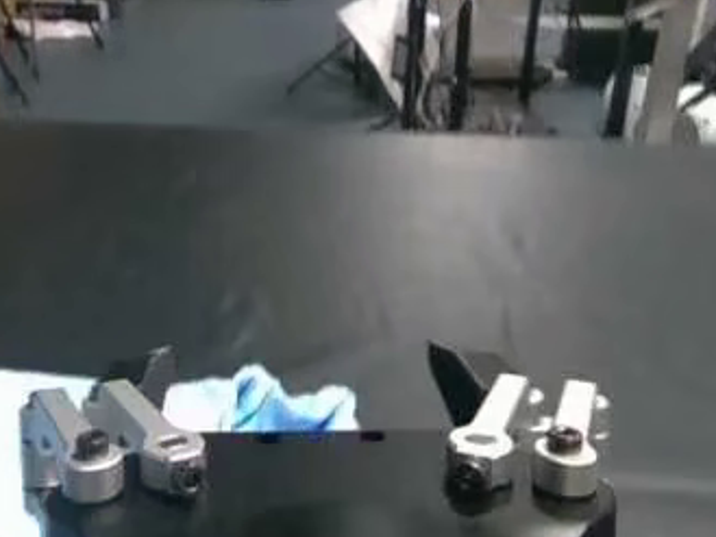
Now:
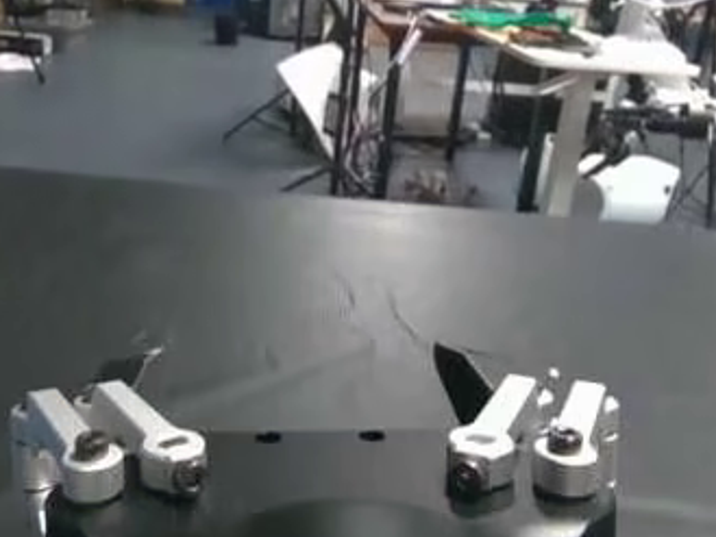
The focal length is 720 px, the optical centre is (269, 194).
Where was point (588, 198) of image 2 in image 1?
[685, 132]
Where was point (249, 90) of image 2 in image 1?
[309, 41]
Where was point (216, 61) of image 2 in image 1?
[273, 15]
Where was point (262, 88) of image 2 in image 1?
[323, 38]
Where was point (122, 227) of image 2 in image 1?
[196, 178]
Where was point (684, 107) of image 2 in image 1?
out of view
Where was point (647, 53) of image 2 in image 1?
out of view
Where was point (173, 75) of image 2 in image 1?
[231, 31]
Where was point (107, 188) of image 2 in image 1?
[176, 136]
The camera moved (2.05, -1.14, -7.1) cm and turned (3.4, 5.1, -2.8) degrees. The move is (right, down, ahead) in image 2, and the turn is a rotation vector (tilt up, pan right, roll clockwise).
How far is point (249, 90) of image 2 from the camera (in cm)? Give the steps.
In image 1: (309, 41)
Lens distortion: small
Corrected for the turn = (309, 41) rotated by (-3.4, -5.1, 2.8) degrees = (251, 86)
Disparity in y = 86 - 90 = -4 px, too small to triangulate
Depth ≈ 442.5 cm
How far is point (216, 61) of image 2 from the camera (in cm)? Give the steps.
In image 1: (273, 15)
Lens distortion: small
Corrected for the turn = (273, 15) rotated by (-3.4, -5.1, 2.8) degrees = (217, 58)
Disparity in y = 58 - 61 = -3 px, too small to triangulate
Depth ≈ 519.0 cm
